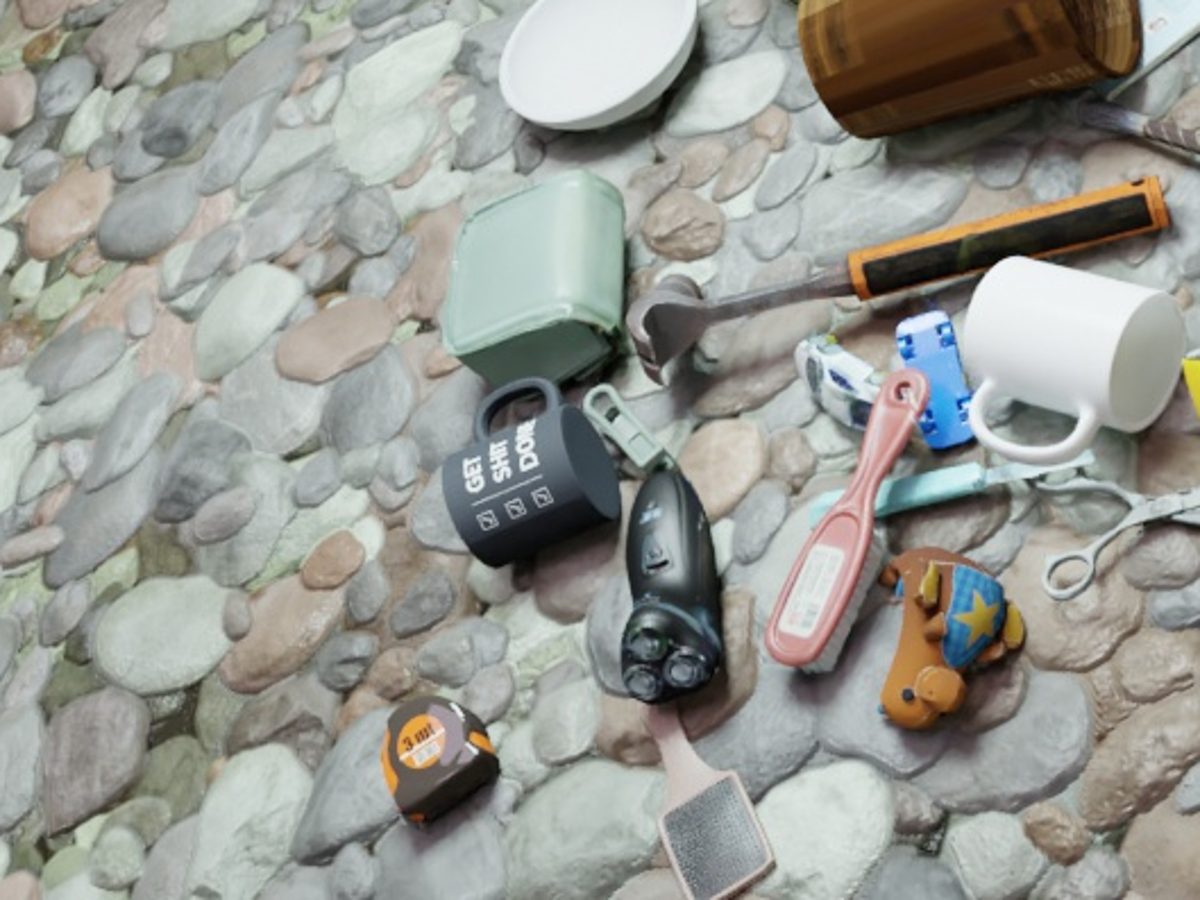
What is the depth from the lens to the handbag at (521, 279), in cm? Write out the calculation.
Opposite edges: (560, 173), (560, 383)
Real size across the line of sight ≈ 12.9 cm
Apparent size = 383 - 173 = 210 px
Focal length ≈ 2080 px
Distance from the camera = focal length * real size / apparent size = 2080 * 12.9 / 210 = 127.8 cm
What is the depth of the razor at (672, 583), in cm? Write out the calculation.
Opposite edges: (670, 463), (670, 702)
Real size across the line of sight ≈ 12.8 cm
Apparent size = 702 - 463 = 239 px
Distance from the camera = focal length * real size / apparent size = 2080 * 12.8 / 239 = 111.4 cm
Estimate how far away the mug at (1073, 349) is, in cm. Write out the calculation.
Opposite edges: (961, 349), (1186, 349)
Real size across the line of sight ≈ 11.7 cm
Apparent size = 1186 - 961 = 225 px
Distance from the camera = focal length * real size / apparent size = 2080 * 11.7 / 225 = 108.2 cm
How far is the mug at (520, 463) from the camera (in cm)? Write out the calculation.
Opposite edges: (447, 512), (607, 444)
Real size across the line of sight ≈ 10.0 cm
Apparent size = sqrt((607 - 447)^2 + (512 - 444)^2) = 174 px
Distance from the camera = focal length * real size / apparent size = 2080 * 10.0 / 174 = 119.5 cm
